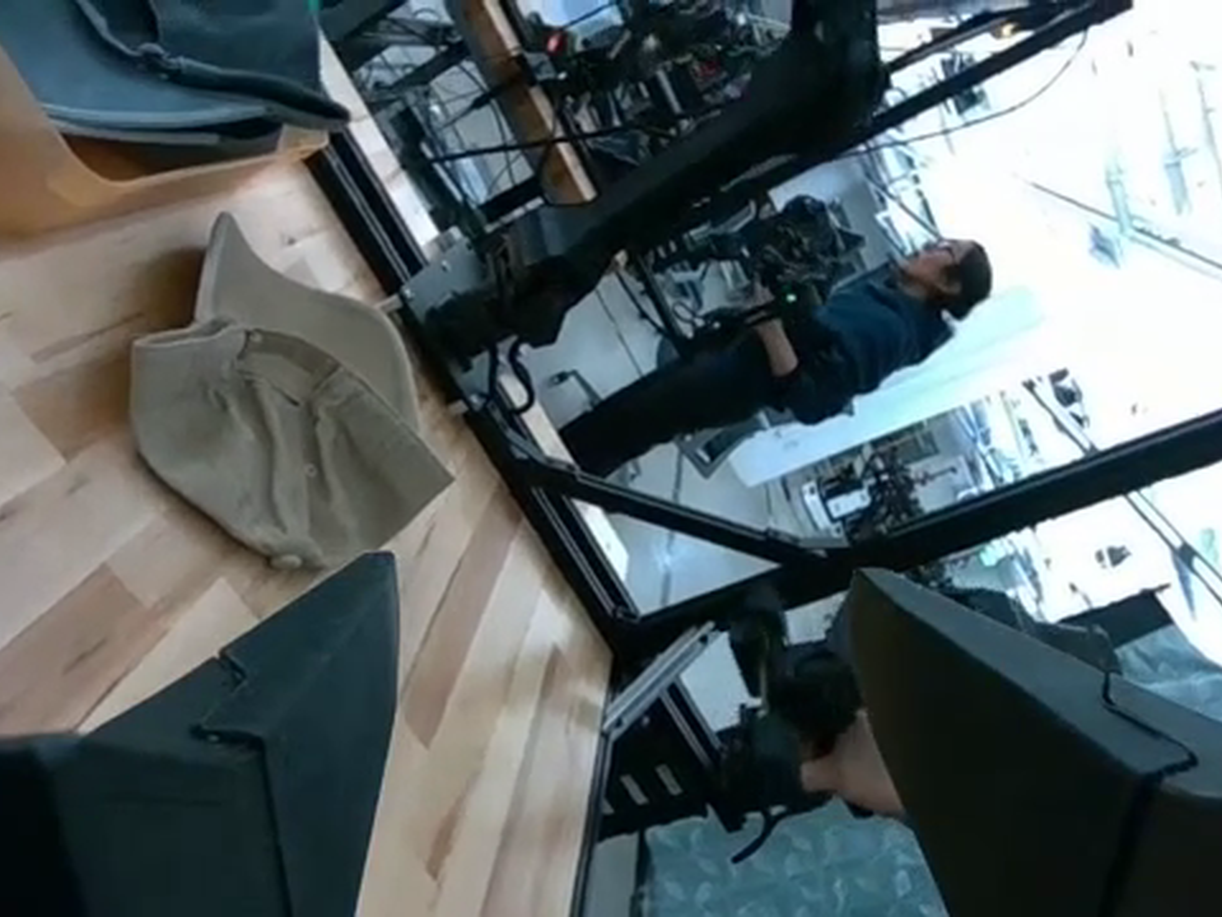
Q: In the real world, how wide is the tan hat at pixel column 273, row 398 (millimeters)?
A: approximately 174 millimeters
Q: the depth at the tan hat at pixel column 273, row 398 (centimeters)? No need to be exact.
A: approximately 50 centimeters
